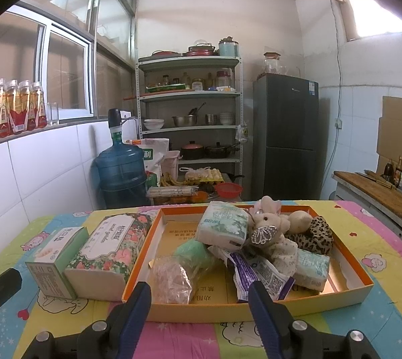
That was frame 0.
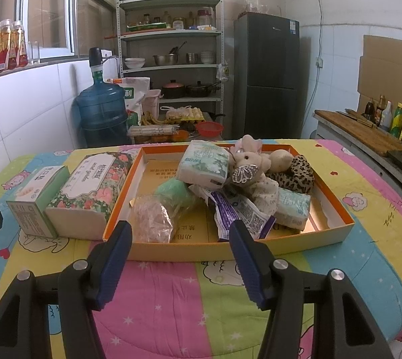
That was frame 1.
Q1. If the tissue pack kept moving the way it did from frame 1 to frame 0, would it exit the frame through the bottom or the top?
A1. The bottom

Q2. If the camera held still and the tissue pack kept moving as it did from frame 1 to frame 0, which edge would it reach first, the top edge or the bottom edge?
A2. The bottom edge

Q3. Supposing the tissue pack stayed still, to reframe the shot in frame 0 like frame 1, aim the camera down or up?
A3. Down

